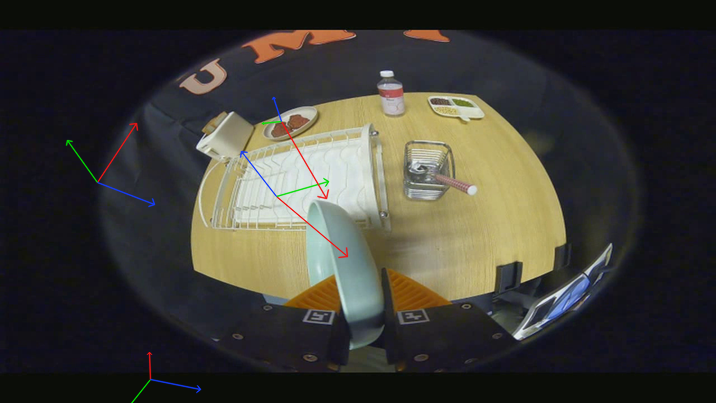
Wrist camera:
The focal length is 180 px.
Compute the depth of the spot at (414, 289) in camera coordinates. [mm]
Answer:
107 millimeters
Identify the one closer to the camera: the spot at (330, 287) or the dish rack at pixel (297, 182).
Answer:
the spot at (330, 287)
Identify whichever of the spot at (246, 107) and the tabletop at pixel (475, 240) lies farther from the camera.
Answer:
the spot at (246, 107)
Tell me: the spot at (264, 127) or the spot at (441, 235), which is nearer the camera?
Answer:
the spot at (441, 235)
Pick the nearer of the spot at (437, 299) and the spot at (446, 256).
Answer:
the spot at (437, 299)
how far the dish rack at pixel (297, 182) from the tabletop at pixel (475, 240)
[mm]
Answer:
428 millimeters
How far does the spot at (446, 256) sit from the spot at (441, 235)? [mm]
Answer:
47 millimeters
